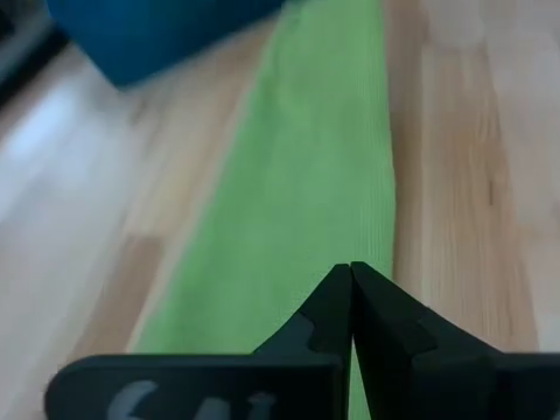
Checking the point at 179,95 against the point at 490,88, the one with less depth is the point at 490,88.
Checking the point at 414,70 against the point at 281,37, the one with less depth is the point at 414,70.
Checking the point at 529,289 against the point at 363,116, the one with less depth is the point at 529,289.
